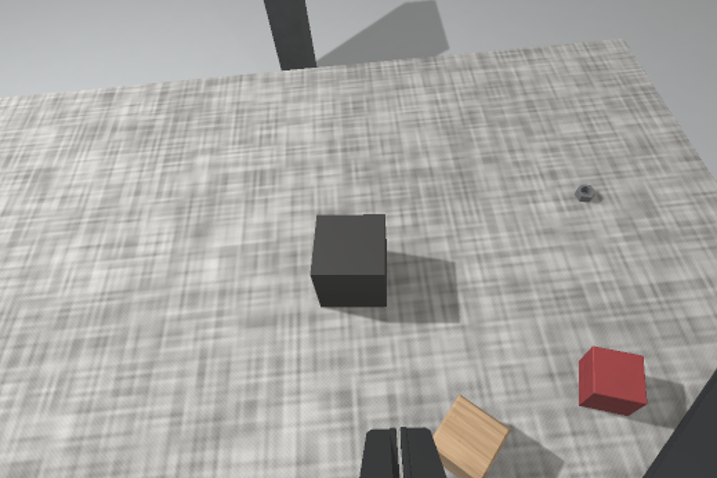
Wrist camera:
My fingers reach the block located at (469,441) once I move 0.05 m to the right, 0.09 m down and 0.10 m forward.
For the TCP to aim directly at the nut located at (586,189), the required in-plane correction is 0.17 m to the right and 0.01 m up.
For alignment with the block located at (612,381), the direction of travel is right.
